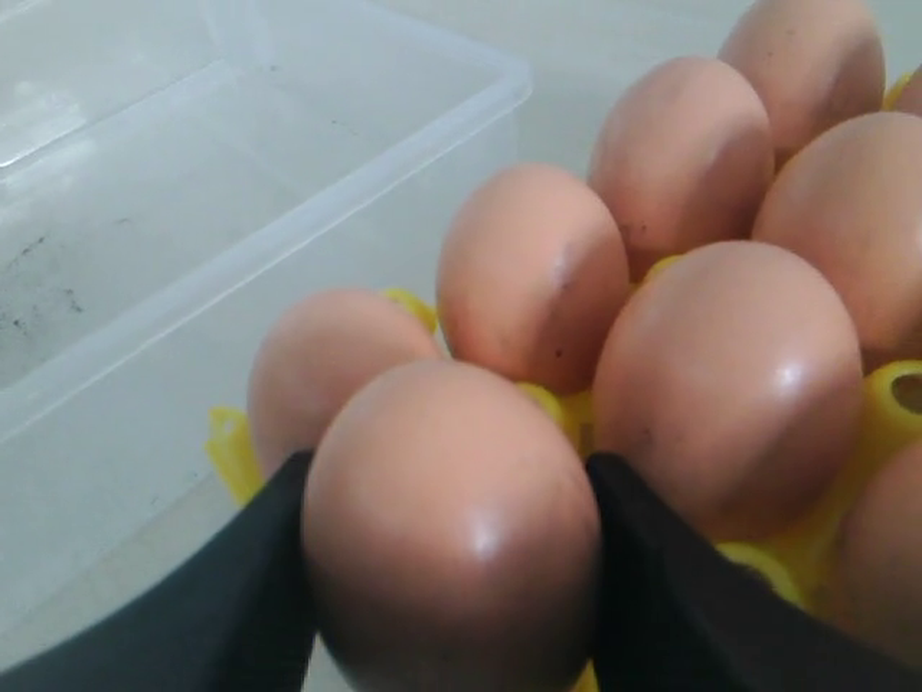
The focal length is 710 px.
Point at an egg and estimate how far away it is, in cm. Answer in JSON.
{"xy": [450, 532], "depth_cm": 8.6}
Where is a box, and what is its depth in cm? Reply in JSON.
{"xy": [216, 159], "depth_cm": 31.5}
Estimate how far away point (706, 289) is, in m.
0.119
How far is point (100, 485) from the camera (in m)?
0.176
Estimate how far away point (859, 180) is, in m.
0.131
